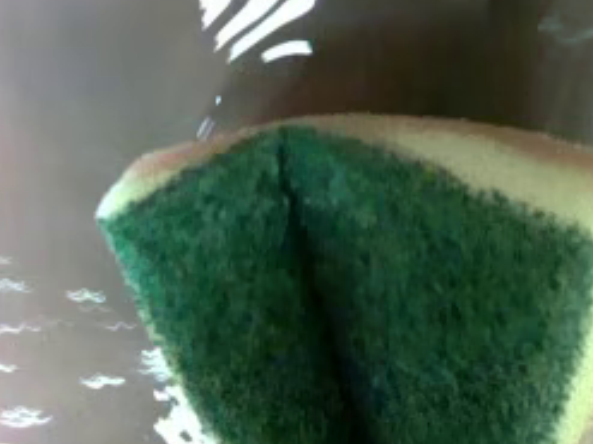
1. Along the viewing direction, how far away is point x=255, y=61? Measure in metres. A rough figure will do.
It's roughly 0.11 m from the lens.
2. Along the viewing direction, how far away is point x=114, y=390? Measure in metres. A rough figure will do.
It's roughly 0.14 m from the lens.
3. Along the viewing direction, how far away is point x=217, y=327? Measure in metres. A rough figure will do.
It's roughly 0.08 m from the lens.
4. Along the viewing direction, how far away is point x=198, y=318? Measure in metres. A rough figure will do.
It's roughly 0.08 m from the lens.
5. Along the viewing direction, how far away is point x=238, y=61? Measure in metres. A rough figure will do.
It's roughly 0.11 m from the lens.
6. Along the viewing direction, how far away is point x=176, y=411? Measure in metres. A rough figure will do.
It's roughly 0.14 m from the lens.
